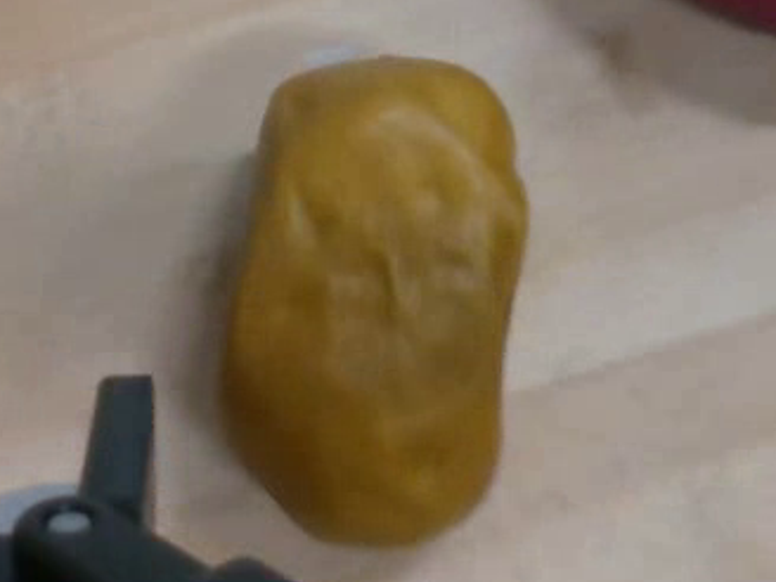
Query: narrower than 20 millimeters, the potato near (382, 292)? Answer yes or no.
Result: no
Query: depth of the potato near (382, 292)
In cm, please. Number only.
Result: 26.2
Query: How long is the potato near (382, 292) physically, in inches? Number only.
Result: 3.8
